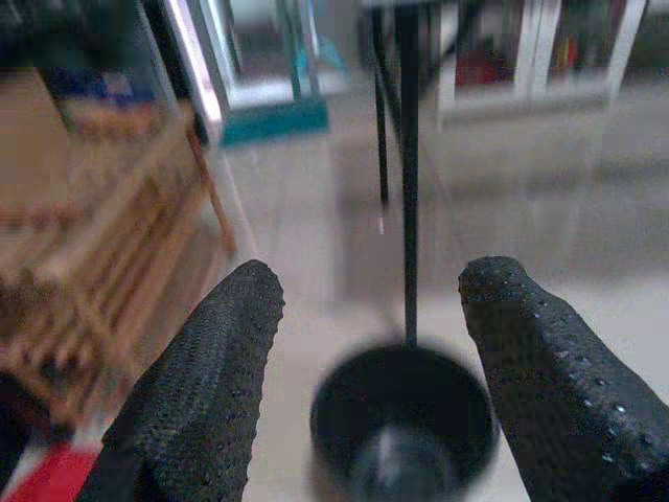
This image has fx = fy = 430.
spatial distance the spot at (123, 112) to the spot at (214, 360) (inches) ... 41.5
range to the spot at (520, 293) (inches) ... 3.2
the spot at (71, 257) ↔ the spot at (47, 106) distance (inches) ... 22.9
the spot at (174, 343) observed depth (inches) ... 2.7
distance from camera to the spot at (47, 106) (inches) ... 38.6
